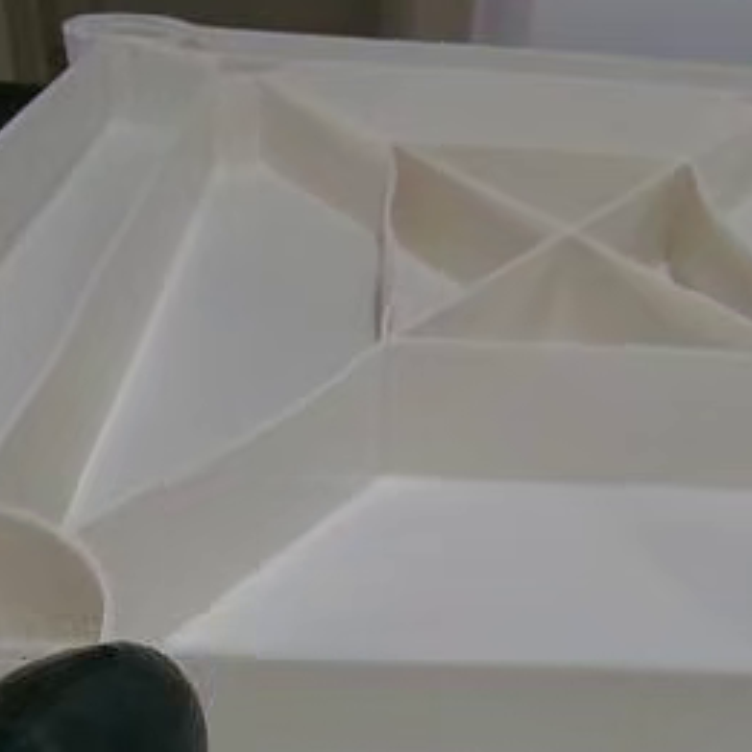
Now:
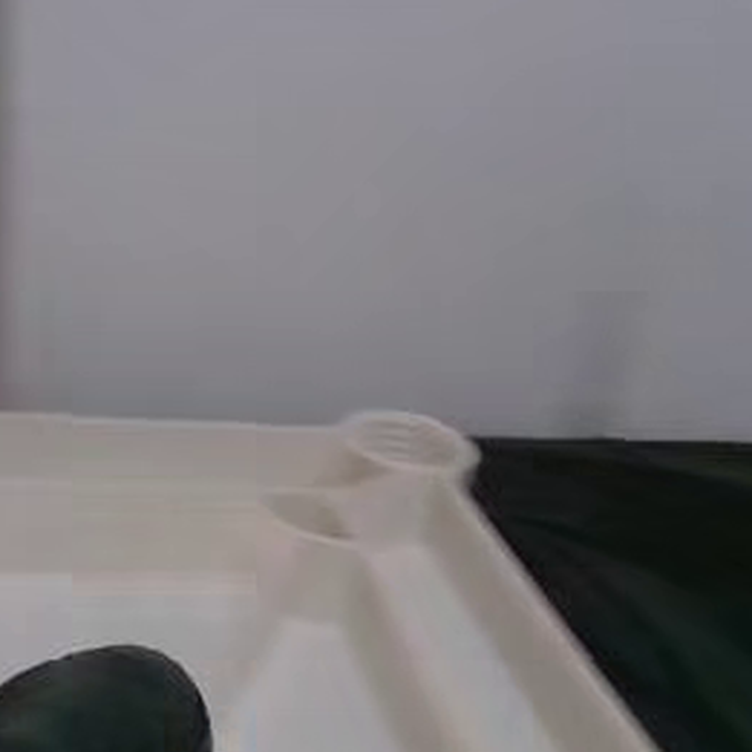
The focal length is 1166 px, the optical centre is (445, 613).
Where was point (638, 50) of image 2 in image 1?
out of view
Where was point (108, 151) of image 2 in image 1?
out of view
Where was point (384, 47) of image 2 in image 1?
out of view
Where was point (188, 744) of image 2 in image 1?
on the gripper
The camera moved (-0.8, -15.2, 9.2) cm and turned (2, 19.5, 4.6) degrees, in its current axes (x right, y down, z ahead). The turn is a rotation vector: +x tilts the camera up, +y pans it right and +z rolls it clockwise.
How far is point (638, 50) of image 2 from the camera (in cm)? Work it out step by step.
Match in image 1: out of view, so can't triangulate
Depth by eye ≈ 47.3 cm
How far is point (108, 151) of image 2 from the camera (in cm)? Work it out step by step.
Match in image 1: out of view, so can't triangulate
Depth by eye ≈ 41.1 cm
